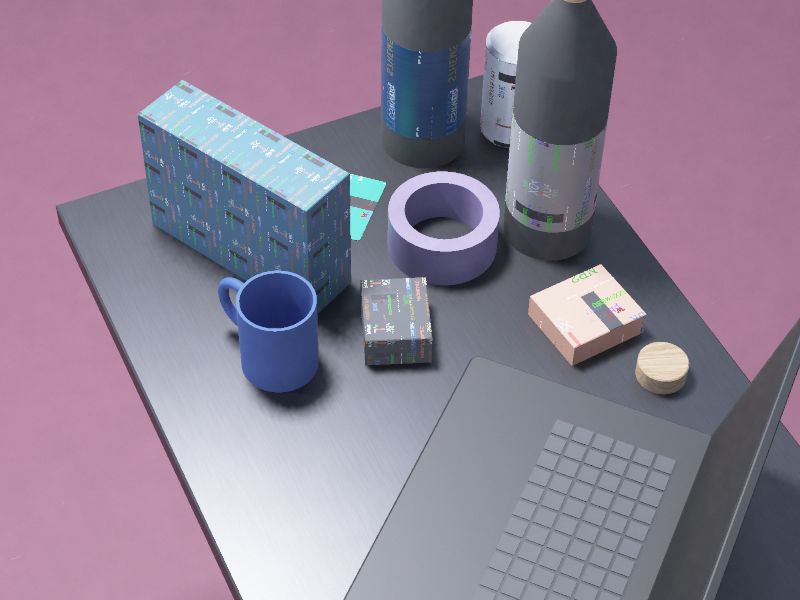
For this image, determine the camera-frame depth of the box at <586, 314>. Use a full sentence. In this image, the depth of the box at <586, 314> is roughly 5.2 feet.
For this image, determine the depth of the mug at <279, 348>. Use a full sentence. In this image, the depth of the mug at <279, 348> is roughly 4.9 feet.
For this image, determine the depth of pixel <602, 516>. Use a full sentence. In this image, the depth of pixel <602, 516> is roughly 4.8 feet.
